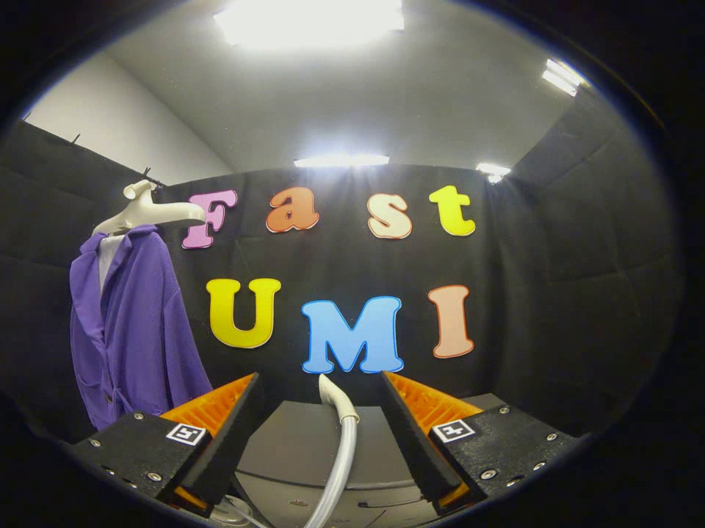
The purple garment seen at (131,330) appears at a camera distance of 24.8 cm.
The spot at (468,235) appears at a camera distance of 88.7 cm.
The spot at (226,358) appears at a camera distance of 76.3 cm.
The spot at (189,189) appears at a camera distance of 99.8 cm.
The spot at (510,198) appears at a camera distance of 77.8 cm.
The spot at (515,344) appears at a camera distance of 62.9 cm.
